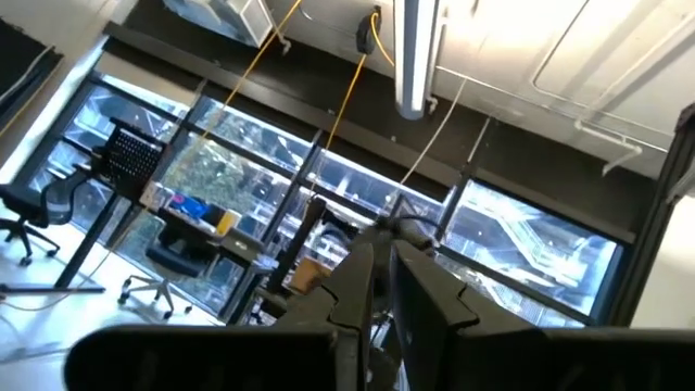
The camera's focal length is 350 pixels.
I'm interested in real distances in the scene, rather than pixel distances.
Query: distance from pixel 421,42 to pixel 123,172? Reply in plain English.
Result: They're about 6.6 ft apart.
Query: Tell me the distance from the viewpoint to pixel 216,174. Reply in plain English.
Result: Depth: 11.7 ft.
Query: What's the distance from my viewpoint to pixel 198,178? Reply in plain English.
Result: The depth is 11.8 ft.
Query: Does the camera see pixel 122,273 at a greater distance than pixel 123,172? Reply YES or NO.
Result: YES.
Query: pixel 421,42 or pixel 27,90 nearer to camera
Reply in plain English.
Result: Pixel 421,42 is closer.
